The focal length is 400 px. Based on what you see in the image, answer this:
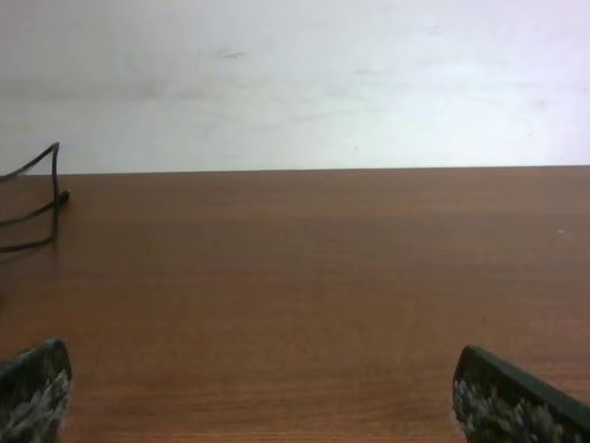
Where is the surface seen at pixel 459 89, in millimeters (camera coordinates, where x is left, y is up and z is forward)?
(-237, 191, 591)

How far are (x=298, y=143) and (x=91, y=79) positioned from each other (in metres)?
0.312

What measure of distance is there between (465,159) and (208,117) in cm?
40.5

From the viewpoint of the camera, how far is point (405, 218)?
50.6cm

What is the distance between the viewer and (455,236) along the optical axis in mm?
471

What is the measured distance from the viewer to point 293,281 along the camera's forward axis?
0.394 m

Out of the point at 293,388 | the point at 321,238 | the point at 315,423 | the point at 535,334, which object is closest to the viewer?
the point at 315,423

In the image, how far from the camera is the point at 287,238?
46.1cm

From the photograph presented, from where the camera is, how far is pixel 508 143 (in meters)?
0.638

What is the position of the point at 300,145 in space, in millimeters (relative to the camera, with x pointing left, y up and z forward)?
(-8, 116, 617)

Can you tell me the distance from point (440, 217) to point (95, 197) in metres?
0.465

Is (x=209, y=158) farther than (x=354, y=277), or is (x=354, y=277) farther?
(x=209, y=158)

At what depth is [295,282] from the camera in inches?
15.45

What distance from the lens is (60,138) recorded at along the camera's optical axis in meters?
0.587

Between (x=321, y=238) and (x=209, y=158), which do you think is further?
(x=209, y=158)

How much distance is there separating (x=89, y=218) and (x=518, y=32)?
0.622m

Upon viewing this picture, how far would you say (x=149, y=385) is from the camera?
0.285m
